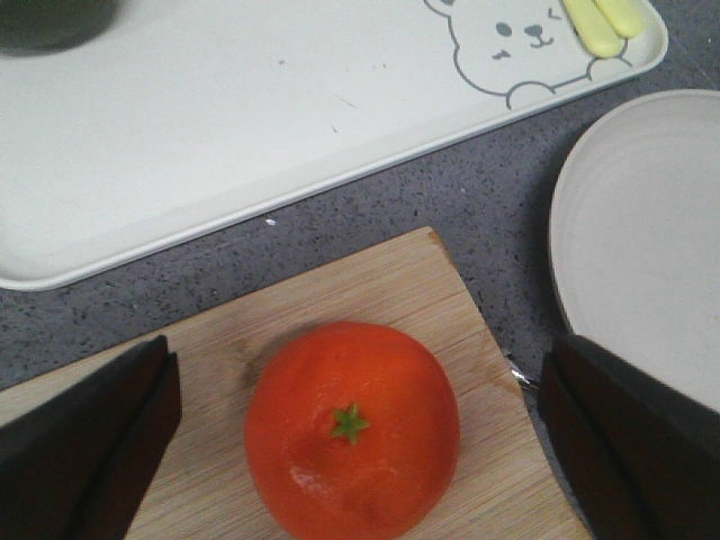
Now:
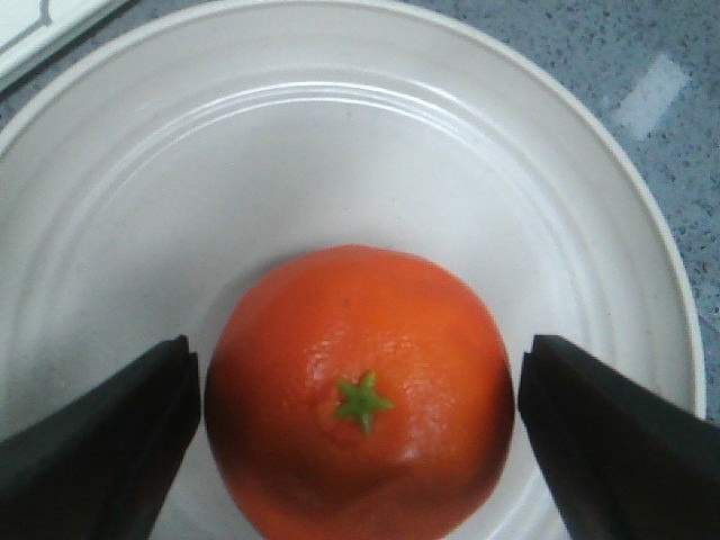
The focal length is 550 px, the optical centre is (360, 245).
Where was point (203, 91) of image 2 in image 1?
[676, 129]
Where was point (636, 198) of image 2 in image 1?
out of view
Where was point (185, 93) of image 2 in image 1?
[668, 127]
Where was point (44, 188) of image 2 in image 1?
[599, 149]
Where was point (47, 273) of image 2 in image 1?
[577, 192]
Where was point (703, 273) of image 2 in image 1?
out of view
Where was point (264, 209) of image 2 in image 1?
[689, 201]
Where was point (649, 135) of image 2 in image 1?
out of view
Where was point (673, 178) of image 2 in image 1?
out of view
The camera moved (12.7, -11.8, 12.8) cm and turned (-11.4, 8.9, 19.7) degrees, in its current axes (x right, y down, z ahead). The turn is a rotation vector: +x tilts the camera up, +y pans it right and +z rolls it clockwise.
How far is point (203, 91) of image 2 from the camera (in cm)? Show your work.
Match in image 1: (676, 129)
Lens distortion: small
Without the rotation = (676, 129) rotated by (11.4, -8.9, -19.7) degrees = (517, -67)
Shift in x = 517 - 203 = 314 px
Pixels from centre = 517 - 360 = 157 px
Depth = (focal length * move right - pixels from centre * move ahead) / shift = (550 * 12.7 - 157 * 12.8) / 314 = (6985 - 2009.6) / 314 = 4975.4 / 314 = 15.8 cm
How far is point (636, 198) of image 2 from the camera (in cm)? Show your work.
Match in image 1: out of view, so can't triangulate
Estimated depth ~ 16.6 cm
